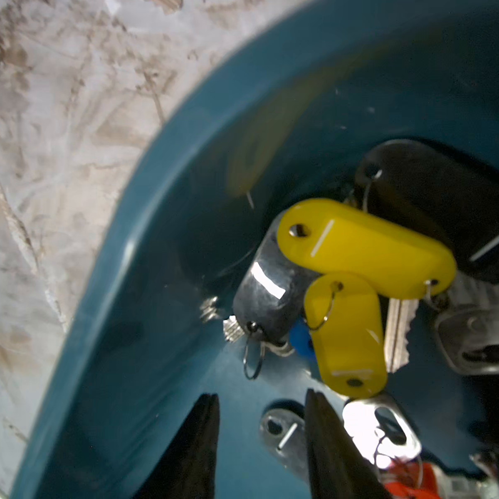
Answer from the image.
the yellow tag near (331, 238) along-axis distance ahead of gripper:
0.5 cm
the yellow tag near (331, 238) L/R of the fingertips:
right
the yellow tag near (331, 238) vert. offset from the gripper's centerline, wrist cam:
up: 5.7 cm
